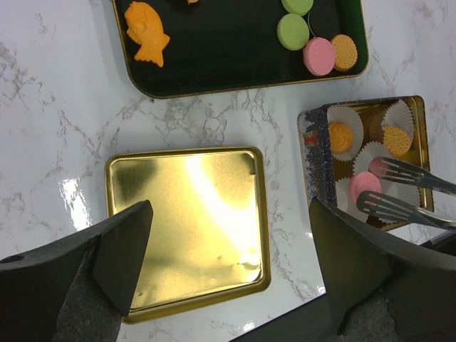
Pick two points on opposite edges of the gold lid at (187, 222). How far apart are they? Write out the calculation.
Real span ≈ 17.6 cm
Edges: (181, 149), (196, 308)
Apparent span = sqrt((196 - 181)^2 + (308 - 149)^2) = 160 px
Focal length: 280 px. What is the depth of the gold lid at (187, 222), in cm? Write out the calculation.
Depth = focal length * real span / apparent span = 280 * 17.6 / 160 = 30.8 cm
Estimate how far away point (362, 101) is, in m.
0.335
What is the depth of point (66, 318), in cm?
7.4
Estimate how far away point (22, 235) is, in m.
0.258
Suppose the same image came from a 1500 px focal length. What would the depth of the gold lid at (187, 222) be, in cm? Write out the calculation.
Depth = focal length * real span / apparent span = 1500 * 17.6 / 160 = 165.0 cm
